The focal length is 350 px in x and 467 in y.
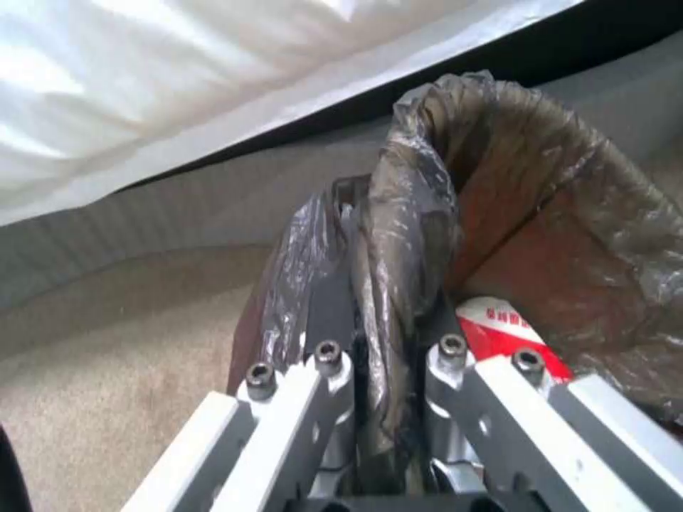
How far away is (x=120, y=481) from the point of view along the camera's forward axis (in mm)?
523

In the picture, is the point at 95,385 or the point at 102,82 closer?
the point at 102,82

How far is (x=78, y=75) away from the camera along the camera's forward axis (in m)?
0.33

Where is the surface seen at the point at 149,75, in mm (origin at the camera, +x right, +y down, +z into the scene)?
(-185, -135, 337)

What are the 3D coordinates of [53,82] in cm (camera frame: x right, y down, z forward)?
(-27.0, -12.6, 32.7)

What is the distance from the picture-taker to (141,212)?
2.078 feet

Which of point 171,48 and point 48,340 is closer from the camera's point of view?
point 171,48

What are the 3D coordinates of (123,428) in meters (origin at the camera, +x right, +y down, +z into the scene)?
(-0.348, 0.202, 0.558)

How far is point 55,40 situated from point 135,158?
0.10 metres

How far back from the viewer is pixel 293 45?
1.129 ft

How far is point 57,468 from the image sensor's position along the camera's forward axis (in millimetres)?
535

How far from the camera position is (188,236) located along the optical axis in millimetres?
667

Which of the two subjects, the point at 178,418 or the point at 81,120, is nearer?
the point at 81,120

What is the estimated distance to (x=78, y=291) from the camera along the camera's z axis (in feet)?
2.29

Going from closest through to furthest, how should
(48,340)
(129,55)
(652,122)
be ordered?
(129,55) < (652,122) < (48,340)

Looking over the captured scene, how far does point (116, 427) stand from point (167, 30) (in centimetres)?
47.9

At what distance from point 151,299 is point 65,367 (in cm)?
16.1

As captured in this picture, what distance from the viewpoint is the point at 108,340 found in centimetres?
63.5

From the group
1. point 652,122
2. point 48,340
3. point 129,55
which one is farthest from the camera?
point 48,340

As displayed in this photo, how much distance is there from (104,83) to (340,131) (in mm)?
281

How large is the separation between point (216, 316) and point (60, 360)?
28.5cm

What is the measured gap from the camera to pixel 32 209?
1.326 ft

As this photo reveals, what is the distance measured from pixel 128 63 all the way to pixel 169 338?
39.8 cm
